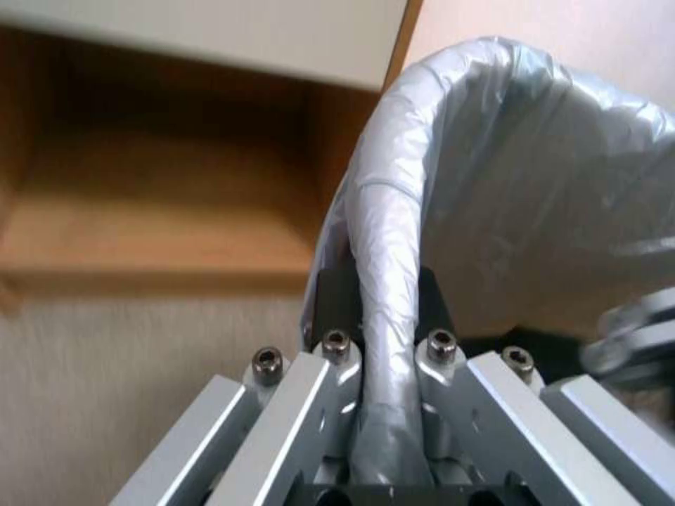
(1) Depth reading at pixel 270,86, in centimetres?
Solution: 60.5cm, roughly.
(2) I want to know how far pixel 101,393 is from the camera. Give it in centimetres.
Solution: Somewhere near 38.3cm.
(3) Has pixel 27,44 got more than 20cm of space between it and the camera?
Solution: Yes.
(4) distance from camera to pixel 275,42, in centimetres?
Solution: Approximately 26.9cm.
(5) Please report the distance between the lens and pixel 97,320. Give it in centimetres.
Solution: The depth is 42.0cm.
